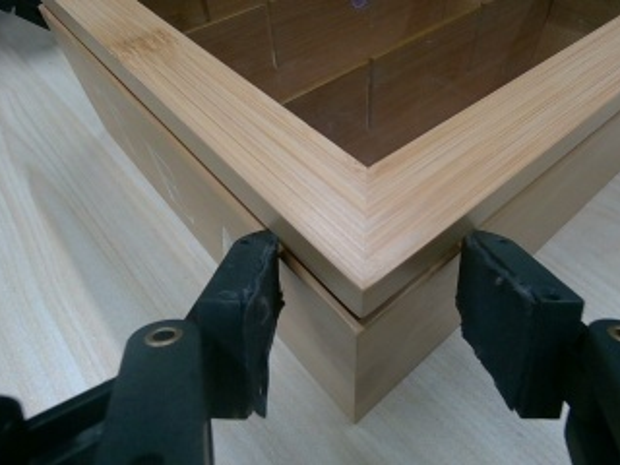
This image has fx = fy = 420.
### At what distance from the camera does the surface at (400, 425) appear?
Approximately 5.8 inches

### At what distance from the camera does the surface at (101, 93) appear?
Approximately 8.1 inches

### At what distance from the camera does the surface at (471, 210) appear?
Approximately 3.3 inches

### At what distance from the camera does the surface at (359, 245) appear?
Approximately 3.1 inches

### At what distance from the camera does the surface at (279, 208) appear?
Approximately 3.4 inches

